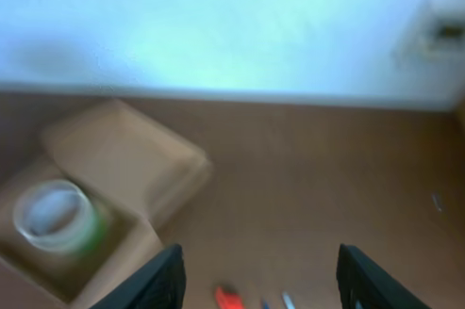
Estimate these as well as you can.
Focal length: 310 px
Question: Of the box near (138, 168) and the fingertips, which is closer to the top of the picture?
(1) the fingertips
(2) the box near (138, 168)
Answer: 2

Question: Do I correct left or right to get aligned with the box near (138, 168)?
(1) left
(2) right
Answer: 1

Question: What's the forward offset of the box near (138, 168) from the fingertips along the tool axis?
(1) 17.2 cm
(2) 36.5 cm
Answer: 2

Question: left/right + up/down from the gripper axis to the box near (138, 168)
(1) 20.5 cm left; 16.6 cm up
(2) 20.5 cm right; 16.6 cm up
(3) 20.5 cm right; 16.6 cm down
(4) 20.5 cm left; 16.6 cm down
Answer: 4

